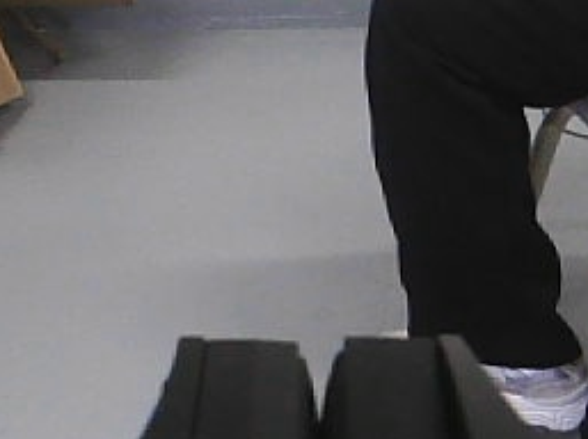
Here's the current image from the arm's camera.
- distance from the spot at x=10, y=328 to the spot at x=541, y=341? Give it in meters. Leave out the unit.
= 0.706
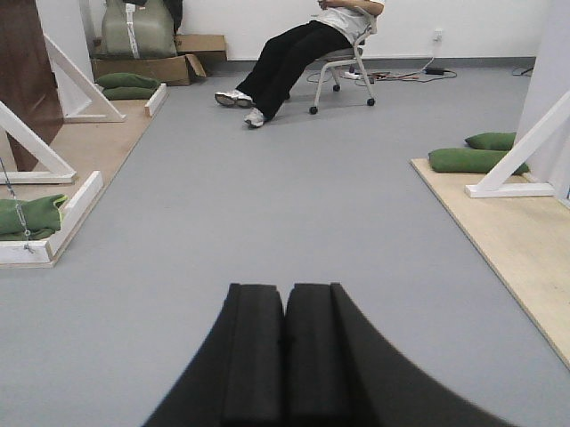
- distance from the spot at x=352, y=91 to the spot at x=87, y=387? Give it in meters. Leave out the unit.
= 3.146
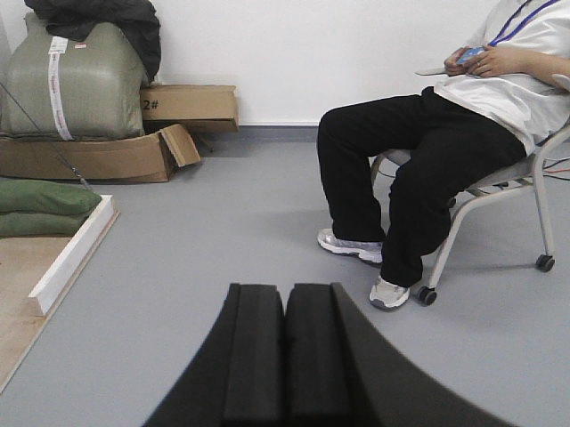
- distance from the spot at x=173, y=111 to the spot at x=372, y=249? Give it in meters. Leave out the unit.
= 1.283
